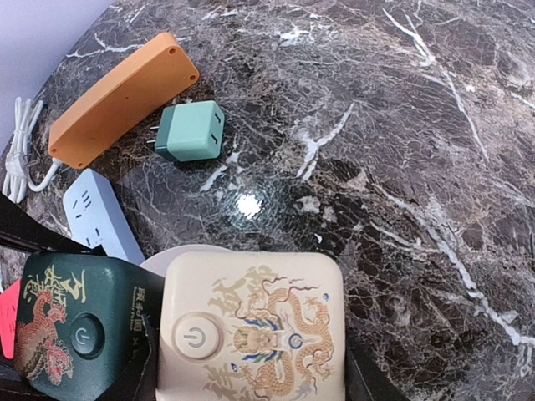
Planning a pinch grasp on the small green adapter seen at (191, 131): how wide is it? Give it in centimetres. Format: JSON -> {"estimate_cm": 5.1}
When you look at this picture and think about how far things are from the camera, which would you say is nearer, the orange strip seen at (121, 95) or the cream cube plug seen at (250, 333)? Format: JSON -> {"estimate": "cream cube plug"}
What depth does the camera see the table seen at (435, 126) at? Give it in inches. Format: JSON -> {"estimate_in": 6.7}
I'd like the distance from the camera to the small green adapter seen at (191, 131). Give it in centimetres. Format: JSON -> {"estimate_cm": 19.5}
